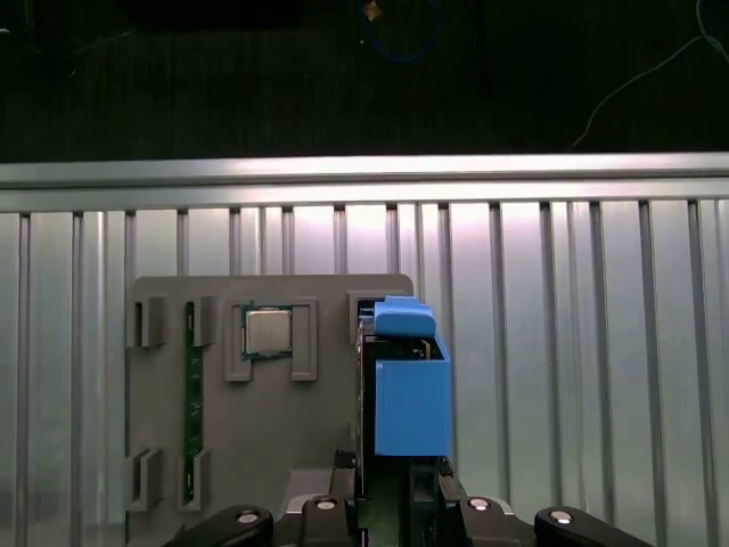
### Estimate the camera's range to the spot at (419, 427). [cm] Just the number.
11.9

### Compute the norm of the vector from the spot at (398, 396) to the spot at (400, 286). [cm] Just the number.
21.6

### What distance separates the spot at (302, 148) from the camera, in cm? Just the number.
115.1

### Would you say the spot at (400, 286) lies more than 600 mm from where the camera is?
No.

